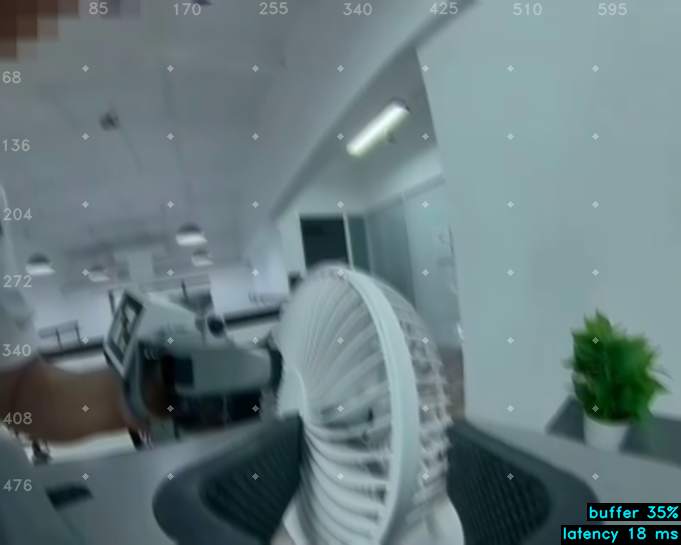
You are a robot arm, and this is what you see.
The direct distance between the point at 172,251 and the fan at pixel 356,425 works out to six hundred forty-six centimetres.
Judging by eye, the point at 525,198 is sixty-four centimetres from the camera.
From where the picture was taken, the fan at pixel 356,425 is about nine centimetres away.
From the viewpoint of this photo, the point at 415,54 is ninety-eight centimetres away.
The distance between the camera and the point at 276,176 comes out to two hundred ninety-four centimetres.
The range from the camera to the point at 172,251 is five hundred thirty-four centimetres.
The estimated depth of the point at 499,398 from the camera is seventy-six centimetres.
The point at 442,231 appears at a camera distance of three hundred twenty-eight centimetres.
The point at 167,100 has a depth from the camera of two hundred sixty-six centimetres.
